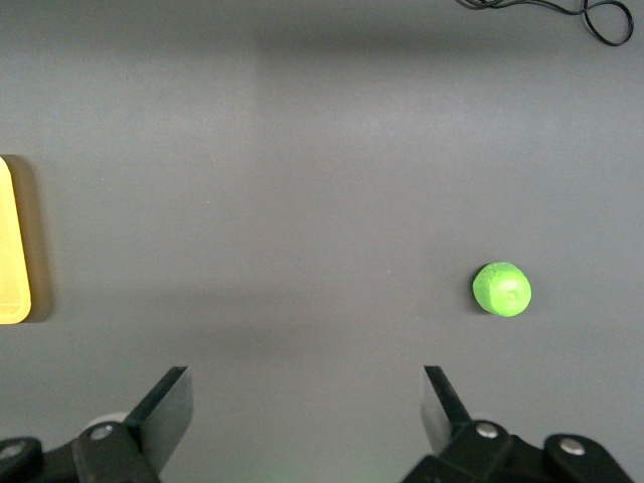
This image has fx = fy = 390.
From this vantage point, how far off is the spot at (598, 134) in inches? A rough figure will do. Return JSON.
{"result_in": 22}
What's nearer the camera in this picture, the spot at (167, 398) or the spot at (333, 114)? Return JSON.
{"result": "spot at (167, 398)"}
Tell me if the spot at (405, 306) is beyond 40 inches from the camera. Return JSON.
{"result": false}
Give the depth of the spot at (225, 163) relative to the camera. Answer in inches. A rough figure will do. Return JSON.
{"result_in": 22}
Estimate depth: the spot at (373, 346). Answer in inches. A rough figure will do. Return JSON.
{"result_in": 24}
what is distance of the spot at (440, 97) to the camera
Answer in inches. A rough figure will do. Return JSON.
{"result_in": 22}
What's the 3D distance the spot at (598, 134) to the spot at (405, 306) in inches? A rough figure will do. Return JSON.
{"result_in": 15}
